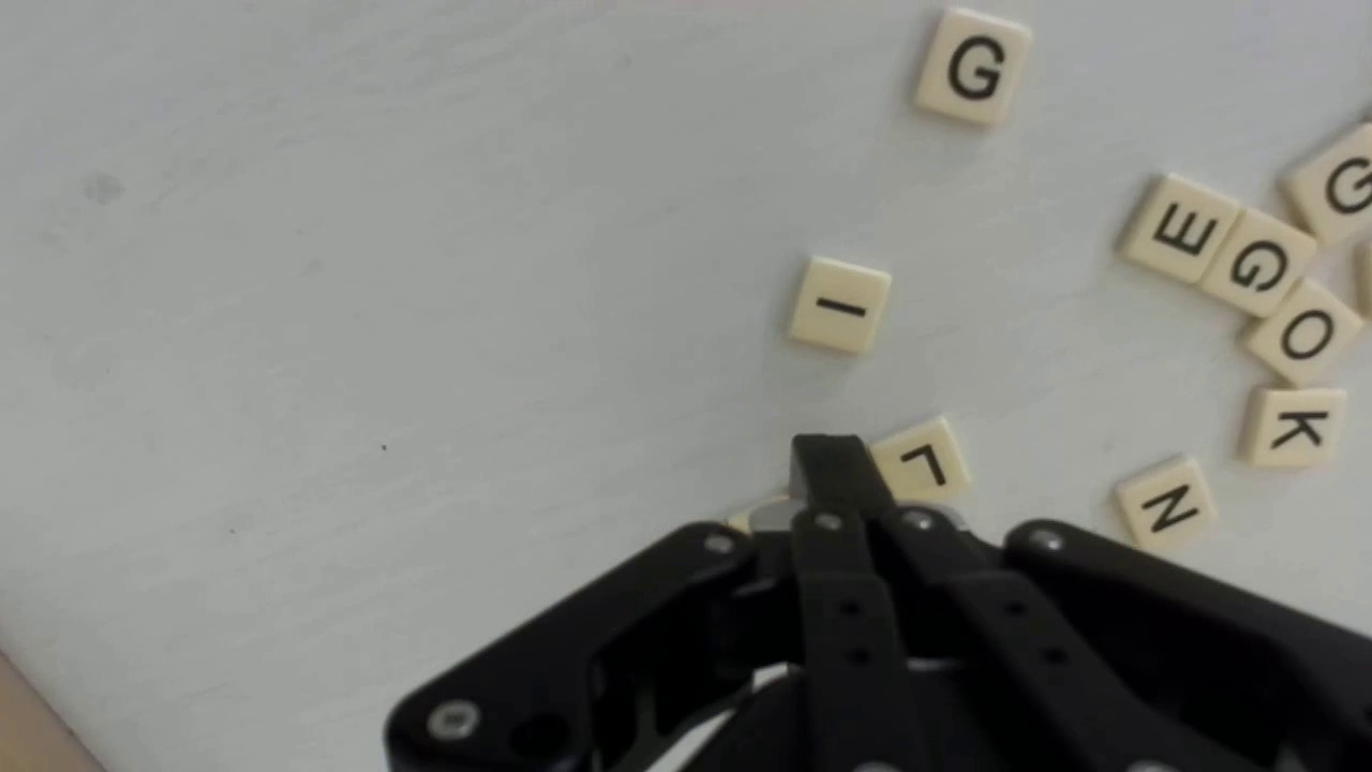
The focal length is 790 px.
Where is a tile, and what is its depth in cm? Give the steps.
Location: (979, 52)
Opposite edges: (928, 53), (1018, 80)
Span in pixels = √((1018 − 928)² + (80 − 53)²) = 94 px
Actual span ≈ 1.9 cm
Depth = focal length × actual span / span in pixels = 790 × 1.9 / 94 = 16.0 cm
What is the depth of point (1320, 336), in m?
0.173
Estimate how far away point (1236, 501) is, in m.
0.190
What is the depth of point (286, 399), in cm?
18.1
